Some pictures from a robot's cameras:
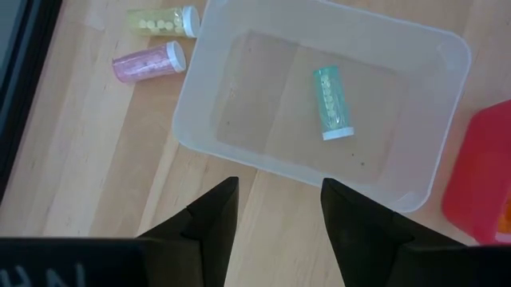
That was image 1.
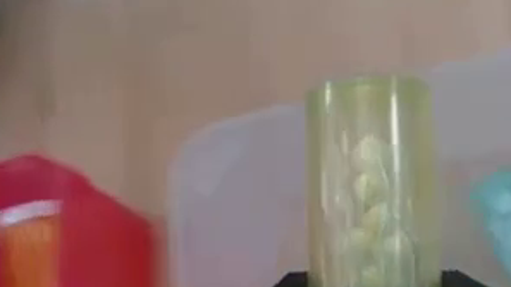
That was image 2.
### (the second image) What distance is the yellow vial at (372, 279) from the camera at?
about 89 mm

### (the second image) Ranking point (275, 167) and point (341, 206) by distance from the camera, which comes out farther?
point (275, 167)

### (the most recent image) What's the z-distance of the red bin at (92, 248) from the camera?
about 218 mm

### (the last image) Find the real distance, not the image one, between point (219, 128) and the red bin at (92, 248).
about 80 mm

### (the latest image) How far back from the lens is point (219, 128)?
about 264 mm

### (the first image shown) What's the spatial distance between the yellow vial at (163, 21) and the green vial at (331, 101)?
about 172 mm

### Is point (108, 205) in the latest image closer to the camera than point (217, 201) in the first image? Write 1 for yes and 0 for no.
0

